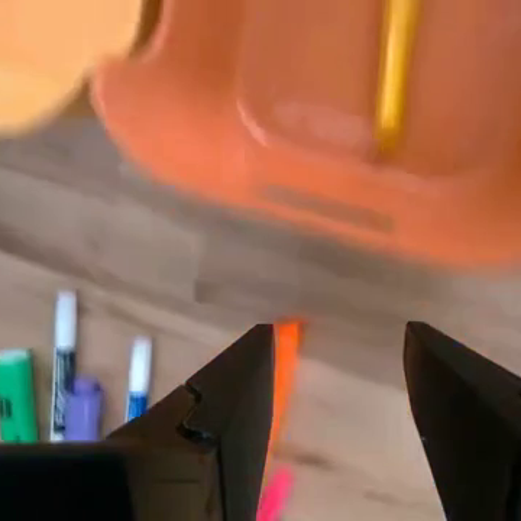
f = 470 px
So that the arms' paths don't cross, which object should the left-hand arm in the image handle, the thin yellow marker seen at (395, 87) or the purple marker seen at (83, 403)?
the purple marker
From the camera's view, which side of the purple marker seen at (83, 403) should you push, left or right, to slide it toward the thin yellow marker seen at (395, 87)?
left
